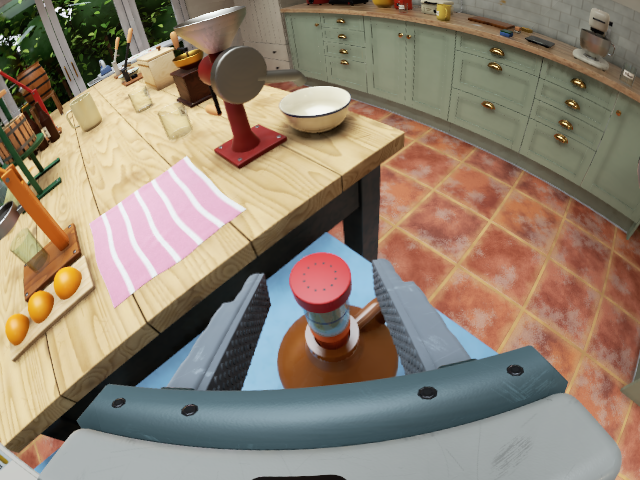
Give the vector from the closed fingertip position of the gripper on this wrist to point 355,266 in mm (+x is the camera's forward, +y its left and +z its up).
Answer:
(386, -67, -22)

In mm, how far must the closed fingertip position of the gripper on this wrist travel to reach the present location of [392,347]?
169

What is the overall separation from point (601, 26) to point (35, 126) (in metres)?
2.96

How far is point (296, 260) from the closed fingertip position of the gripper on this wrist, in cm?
41.4

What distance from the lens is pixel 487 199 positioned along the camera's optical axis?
175.8 cm

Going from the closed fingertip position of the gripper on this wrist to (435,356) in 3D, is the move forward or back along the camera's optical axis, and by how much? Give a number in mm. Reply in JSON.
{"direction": "back", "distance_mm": 114}

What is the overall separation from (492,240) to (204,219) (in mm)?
1535

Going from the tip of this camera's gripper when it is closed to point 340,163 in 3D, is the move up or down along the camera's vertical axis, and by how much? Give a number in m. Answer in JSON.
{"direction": "up", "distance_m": 0.185}

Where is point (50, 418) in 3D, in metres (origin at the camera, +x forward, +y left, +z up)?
(0.342, 0.477, -0.316)

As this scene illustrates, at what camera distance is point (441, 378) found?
0.223 ft

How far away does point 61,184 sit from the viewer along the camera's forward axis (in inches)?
30.97

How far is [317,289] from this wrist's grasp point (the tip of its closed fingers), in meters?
0.005

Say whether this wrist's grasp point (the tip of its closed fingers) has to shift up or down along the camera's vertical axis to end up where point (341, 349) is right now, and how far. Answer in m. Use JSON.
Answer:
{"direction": "down", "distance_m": 0.069}

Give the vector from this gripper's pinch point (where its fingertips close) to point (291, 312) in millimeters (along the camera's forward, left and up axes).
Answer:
(338, 51, -100)

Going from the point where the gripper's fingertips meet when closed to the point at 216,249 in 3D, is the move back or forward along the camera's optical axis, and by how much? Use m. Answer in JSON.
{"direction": "forward", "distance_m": 0.307}

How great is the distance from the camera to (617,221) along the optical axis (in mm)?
1451

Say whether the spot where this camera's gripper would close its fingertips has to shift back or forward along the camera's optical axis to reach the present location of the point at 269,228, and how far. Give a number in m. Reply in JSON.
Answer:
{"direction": "forward", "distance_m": 0.327}

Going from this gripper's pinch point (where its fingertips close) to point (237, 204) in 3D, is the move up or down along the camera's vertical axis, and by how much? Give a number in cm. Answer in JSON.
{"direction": "up", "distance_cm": 9.6}

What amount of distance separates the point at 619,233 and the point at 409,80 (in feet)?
6.29

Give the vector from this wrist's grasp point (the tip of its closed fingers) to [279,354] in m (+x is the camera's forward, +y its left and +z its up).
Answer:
(0.132, 0.046, -0.101)
